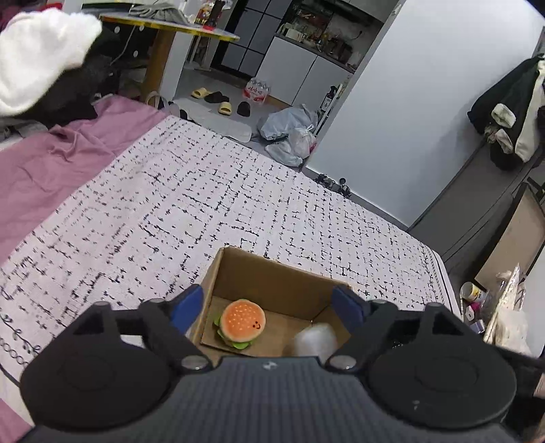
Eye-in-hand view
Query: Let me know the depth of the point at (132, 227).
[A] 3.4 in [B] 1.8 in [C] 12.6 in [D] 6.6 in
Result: [C] 12.6 in
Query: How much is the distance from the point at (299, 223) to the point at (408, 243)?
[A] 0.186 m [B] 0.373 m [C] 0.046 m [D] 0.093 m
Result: [B] 0.373 m
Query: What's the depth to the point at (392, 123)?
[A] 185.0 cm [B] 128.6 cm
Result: [B] 128.6 cm
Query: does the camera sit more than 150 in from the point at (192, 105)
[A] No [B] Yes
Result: [A] No
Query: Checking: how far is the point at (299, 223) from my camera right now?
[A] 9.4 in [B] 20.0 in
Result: [B] 20.0 in
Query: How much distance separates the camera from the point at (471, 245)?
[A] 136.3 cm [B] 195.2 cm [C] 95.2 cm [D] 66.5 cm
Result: [D] 66.5 cm
